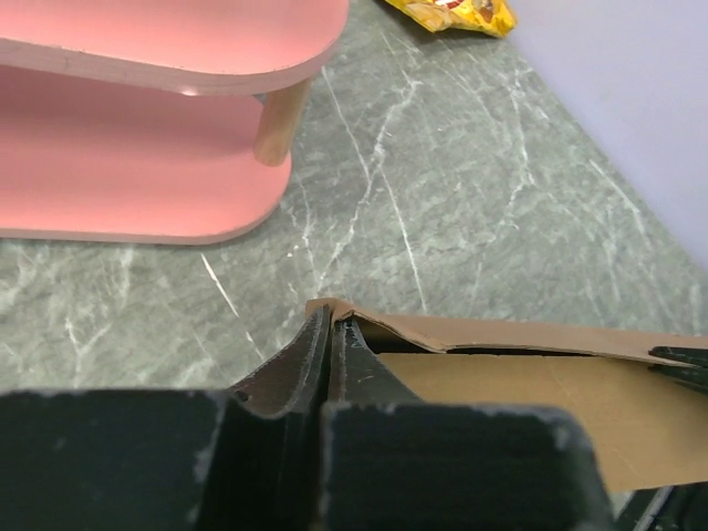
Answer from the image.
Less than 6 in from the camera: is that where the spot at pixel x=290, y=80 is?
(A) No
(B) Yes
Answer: A
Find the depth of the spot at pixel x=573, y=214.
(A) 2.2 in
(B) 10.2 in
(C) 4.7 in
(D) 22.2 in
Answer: D
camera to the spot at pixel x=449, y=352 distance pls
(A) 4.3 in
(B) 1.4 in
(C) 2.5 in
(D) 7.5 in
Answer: D
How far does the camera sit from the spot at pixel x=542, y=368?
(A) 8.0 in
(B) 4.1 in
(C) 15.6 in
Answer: A
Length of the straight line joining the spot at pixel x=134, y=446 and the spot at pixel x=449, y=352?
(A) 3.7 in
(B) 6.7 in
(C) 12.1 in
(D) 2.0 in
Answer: B
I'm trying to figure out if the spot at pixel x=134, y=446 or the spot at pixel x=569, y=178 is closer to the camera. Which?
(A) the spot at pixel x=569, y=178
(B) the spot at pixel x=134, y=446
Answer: B
